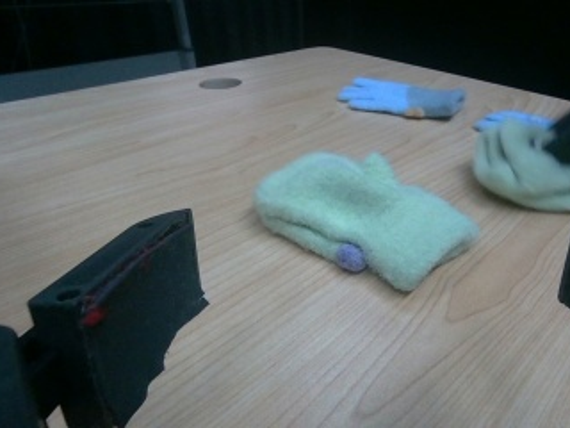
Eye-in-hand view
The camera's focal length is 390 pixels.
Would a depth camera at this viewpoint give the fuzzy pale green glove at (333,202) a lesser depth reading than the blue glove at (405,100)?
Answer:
yes
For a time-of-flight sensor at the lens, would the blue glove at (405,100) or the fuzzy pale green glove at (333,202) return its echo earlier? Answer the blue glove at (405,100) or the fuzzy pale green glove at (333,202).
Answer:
the fuzzy pale green glove
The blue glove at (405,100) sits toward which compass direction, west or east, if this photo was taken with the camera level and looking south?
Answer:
west
